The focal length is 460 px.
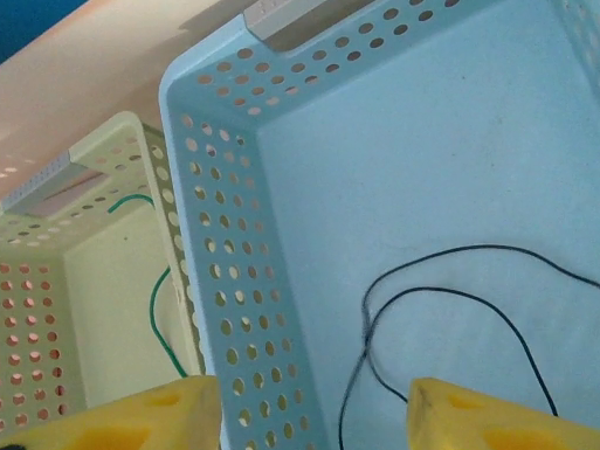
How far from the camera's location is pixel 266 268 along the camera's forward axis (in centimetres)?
28.3

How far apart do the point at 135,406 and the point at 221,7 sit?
22.7 centimetres

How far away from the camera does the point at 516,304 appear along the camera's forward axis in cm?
22.7

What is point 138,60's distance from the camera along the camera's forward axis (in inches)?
11.06

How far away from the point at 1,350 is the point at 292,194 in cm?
25.3

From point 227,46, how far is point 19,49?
0.385ft

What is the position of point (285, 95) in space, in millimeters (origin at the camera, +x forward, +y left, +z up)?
(288, 9, 81)

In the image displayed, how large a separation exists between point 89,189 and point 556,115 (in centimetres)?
29.5

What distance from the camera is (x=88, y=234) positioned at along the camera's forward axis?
385 mm

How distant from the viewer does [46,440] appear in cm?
6.6

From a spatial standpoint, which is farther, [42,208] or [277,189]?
[42,208]

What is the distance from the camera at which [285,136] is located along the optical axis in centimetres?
30.7

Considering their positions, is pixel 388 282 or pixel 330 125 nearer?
pixel 388 282

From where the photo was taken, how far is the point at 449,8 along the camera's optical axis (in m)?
0.244

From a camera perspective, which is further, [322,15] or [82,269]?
[82,269]

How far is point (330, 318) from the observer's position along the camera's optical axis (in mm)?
277

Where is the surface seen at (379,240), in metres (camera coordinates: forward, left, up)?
(0.267, -0.046, -0.009)
